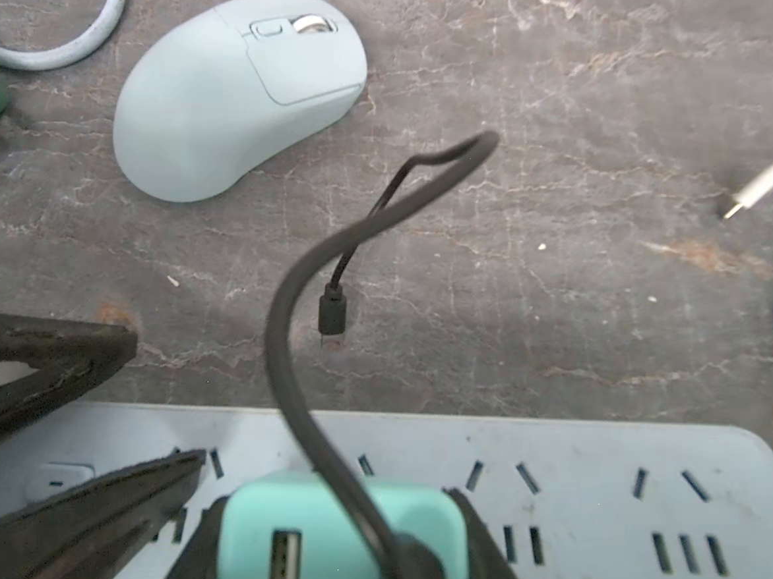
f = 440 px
Which direction should the teal plug block at pixel (299, 577) be pushed, away from the camera or toward the camera, so it ends up the same distance from the lens as the pale blue wireless mouse?
away from the camera
After a quarter turn clockwise of the image, which of the teal plug block at pixel (299, 577) or the pale blue wireless mouse lies closer to the right edge?
the pale blue wireless mouse
A robot reported the pale blue wireless mouse as the less distant object compared with the teal plug block at pixel (299, 577). Was that report accurate?
no
Would the pale blue wireless mouse have a smaller row number than the teal plug block at pixel (299, 577) in an image array where row 0 is the top?
yes
A hand reaching in from which edge of the photo is more likely to knock the pale blue wireless mouse, right or left?
left
Does a rightward nudge carry the pale blue wireless mouse away from the centre or toward the centre of the image?
toward the centre
